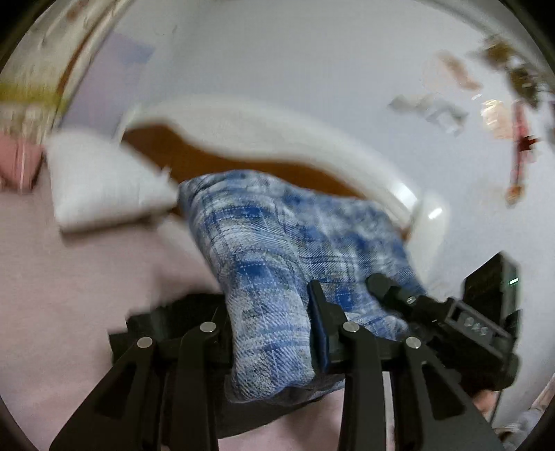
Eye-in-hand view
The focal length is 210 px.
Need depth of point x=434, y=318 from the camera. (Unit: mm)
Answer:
It's roughly 104 mm from the lens.
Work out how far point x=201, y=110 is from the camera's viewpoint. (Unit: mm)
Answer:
It's about 693 mm away.
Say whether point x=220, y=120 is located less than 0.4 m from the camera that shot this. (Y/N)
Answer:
N.
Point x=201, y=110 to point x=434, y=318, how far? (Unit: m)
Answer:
Somewhere around 0.879 m.
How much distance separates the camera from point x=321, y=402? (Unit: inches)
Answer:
11.4 in from the camera.
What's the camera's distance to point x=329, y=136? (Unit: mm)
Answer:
Maybe 582 mm.
